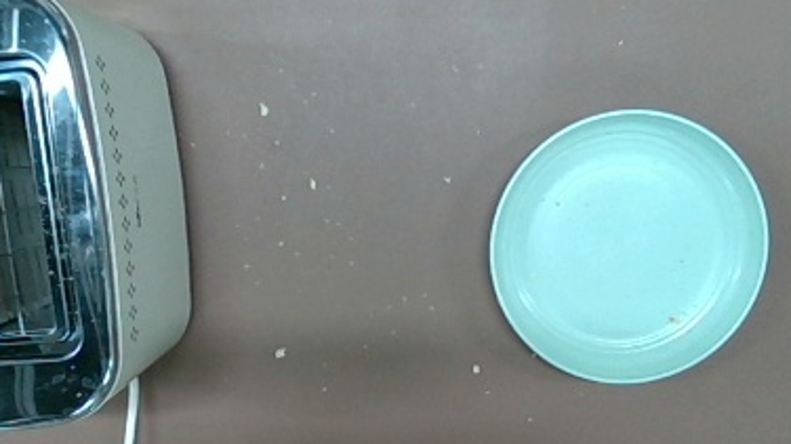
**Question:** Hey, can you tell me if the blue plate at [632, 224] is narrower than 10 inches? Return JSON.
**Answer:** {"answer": true}

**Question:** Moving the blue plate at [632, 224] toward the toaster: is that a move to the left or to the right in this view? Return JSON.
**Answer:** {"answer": "left"}

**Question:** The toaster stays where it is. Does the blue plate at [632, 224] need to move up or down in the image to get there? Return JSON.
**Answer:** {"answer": "up"}

